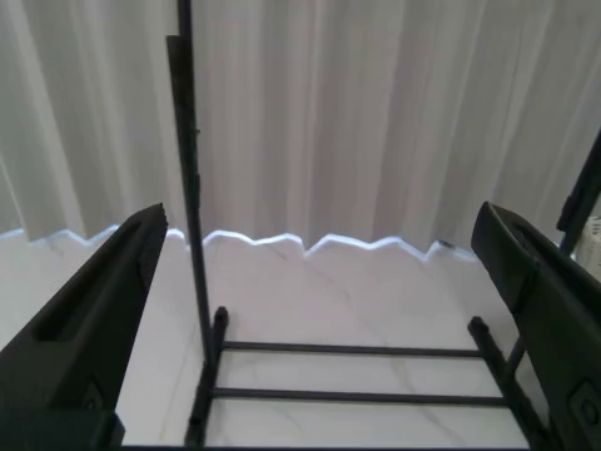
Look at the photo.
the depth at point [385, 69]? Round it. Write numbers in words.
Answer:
One hundred twenty centimetres.
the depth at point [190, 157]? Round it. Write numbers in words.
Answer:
Sixty-seven centimetres.
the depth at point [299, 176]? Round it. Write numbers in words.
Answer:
One hundred thirty-six centimetres.
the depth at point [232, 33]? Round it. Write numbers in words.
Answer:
One hundred fourteen centimetres.
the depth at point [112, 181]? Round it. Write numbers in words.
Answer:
One hundred thirty-seven centimetres.
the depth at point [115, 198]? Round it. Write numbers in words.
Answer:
One hundred forty-one centimetres.
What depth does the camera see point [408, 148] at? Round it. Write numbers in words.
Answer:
One hundred thirty-three centimetres.
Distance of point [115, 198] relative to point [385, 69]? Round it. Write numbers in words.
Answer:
Ninety-nine centimetres.
